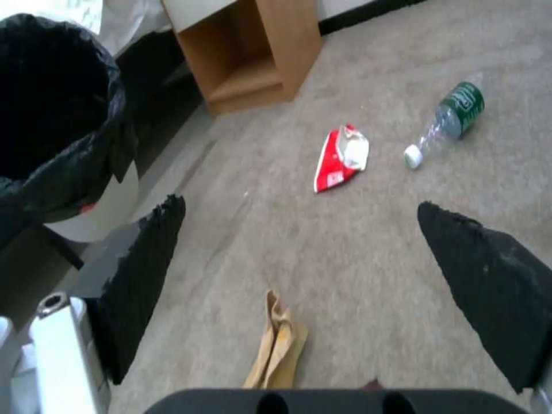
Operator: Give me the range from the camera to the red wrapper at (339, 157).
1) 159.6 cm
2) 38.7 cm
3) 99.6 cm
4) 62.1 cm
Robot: 4
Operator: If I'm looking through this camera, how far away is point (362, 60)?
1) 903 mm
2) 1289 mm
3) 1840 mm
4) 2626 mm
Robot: 1
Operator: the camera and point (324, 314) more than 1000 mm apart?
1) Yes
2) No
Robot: 2
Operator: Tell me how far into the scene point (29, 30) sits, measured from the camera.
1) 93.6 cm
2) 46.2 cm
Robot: 2
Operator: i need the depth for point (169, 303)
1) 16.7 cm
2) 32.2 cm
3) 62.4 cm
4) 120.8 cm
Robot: 3
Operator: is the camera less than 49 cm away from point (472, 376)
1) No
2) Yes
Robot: 2
